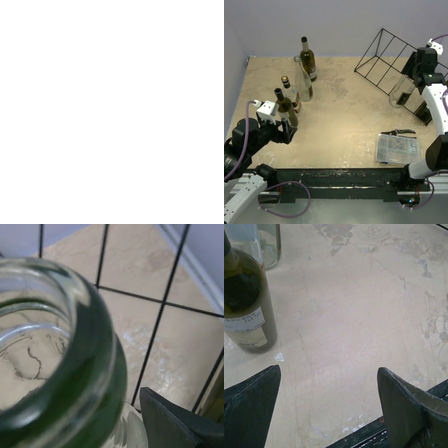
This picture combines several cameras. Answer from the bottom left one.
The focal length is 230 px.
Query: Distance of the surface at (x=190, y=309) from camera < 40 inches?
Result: yes
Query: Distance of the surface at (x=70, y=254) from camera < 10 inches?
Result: no
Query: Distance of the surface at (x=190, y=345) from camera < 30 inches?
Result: yes
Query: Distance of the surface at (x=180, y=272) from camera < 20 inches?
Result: yes
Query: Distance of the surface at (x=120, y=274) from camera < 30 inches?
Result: yes
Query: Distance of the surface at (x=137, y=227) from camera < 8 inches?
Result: no
